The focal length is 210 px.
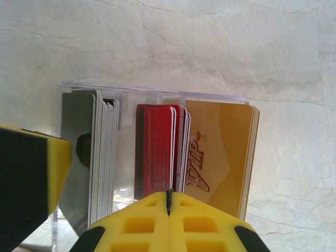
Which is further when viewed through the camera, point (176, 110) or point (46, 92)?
point (46, 92)

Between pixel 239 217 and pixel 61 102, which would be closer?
pixel 239 217

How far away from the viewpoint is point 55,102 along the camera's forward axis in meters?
0.151

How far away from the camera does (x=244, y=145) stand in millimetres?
101

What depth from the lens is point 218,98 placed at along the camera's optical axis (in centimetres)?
17.0

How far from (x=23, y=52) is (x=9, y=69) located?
16 millimetres

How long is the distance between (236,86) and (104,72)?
10.7 cm

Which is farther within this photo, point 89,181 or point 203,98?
point 203,98

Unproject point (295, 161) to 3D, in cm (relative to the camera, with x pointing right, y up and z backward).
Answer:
(12.1, -3.2, -19.0)

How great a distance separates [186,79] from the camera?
16.4 centimetres

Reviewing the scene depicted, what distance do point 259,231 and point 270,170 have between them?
2.37 inches

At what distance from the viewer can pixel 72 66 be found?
0.150 m

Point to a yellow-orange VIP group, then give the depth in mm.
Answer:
[220, 152], 108 mm

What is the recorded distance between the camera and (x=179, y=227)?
0.204ft

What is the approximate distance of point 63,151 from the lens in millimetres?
102

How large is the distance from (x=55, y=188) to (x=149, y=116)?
0.055 m

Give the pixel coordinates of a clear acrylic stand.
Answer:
(147,91)

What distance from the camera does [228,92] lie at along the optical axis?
171mm

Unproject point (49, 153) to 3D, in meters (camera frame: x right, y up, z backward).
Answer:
(-0.049, -0.011, -0.087)

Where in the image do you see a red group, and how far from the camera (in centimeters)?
(155,152), 10.8 centimeters
